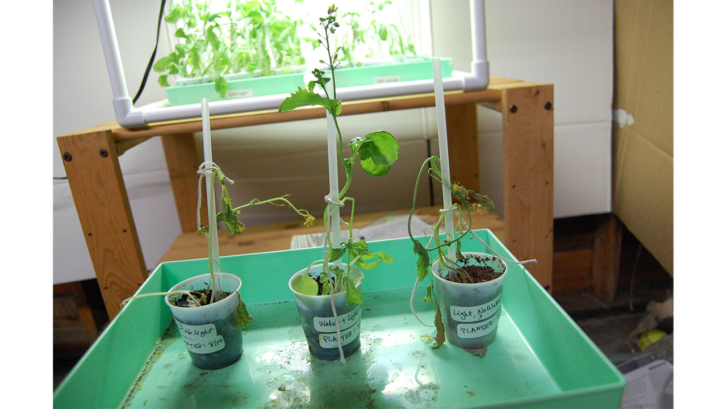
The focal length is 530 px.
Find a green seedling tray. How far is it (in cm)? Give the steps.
Position in the image: (298, 80)
Edge pixels: (167, 95), (451, 67)
Apparent size = √((451 − 167)² + (95 − 67)²) = 285 px
Physical size ≈ 39.2 cm
Depth = focal length × physical size / apparent size = 530 × 39.2 / 285 = 72.9 cm
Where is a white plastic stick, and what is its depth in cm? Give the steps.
Position in the image: (211, 193)
Edge pixels: (204, 98), (217, 299)
Apparent size = √((217 − 204)² + (299 − 98)²) = 201 px
Physical size ≈ 17.7 cm
Depth = focal length × physical size / apparent size = 530 × 17.7 / 201 = 46.7 cm
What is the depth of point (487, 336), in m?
0.47
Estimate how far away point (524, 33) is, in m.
0.99
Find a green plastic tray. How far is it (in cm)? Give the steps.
Position in the image: (367, 374)
Edge pixels: (88, 352), (598, 352)
Apparent size = 598 − 88 = 510 px
Physical size ≈ 43.1 cm
Depth = focal length × physical size / apparent size = 530 × 43.1 / 510 = 44.8 cm
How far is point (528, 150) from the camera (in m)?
0.69
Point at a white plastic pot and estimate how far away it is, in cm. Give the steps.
Position in the image: (210, 323)
Edge pixels: (205, 274), (215, 368)
Apparent size = √((215 − 205)² + (368 − 274)²) = 95 px
Physical size ≈ 8.1 cm
Depth = focal length × physical size / apparent size = 530 × 8.1 / 95 = 45.2 cm
